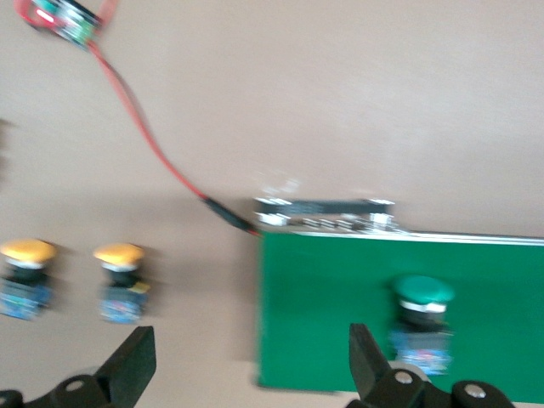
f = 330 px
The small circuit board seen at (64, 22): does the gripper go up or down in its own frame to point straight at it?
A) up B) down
A) up
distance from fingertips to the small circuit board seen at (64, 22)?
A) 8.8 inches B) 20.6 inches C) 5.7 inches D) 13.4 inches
D) 13.4 inches
